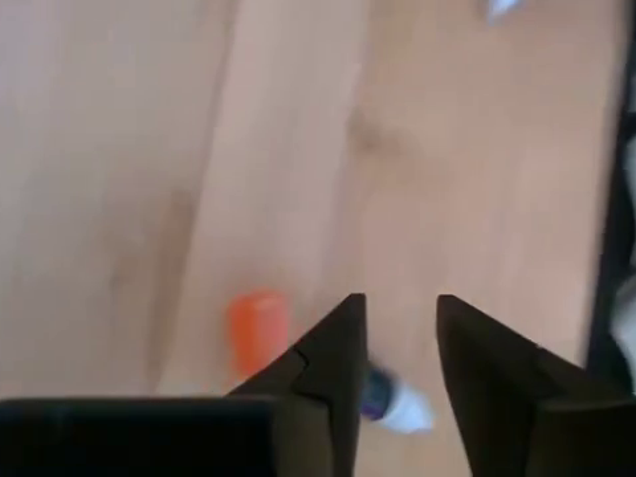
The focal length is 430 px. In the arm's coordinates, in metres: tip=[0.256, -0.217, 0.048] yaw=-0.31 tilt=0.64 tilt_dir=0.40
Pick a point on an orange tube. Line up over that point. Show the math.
Orange tube: at (256, 330)
Spot straight below the gripper: (317, 301)
Offset right in the picture: about -0.024 m
Offset up in the picture: about -0.009 m
Picture right, in the arm's axes = (cos(yaw), sin(yaw)) = (cos(-0.31), sin(-0.31)) = (0.952, -0.305)
Picture up, in the arm's axes = (-sin(yaw), cos(yaw)) = (0.305, 0.952)
Move = offset right * picture right + offset up * picture up = -0.024 * (0.952, -0.305) + (-0.009) * (0.305, 0.952) = (-0.026, -0.001) m
Goal = tip + move = (0.256, -0.217) + (-0.026, -0.001) = (0.230, -0.218) m
Distance to move = sqrt((-0.026)^2 + (-0.001)^2) = 0.026 m
Lined up before moving (within 0.02 m)? 0.026 >= 0.02, so no
